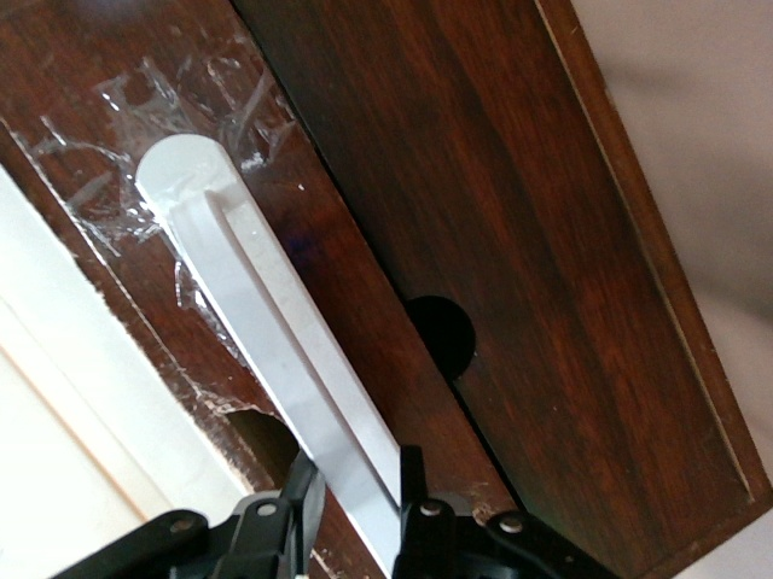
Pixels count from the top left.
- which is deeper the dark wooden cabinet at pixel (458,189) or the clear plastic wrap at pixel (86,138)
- The more distant is the dark wooden cabinet.
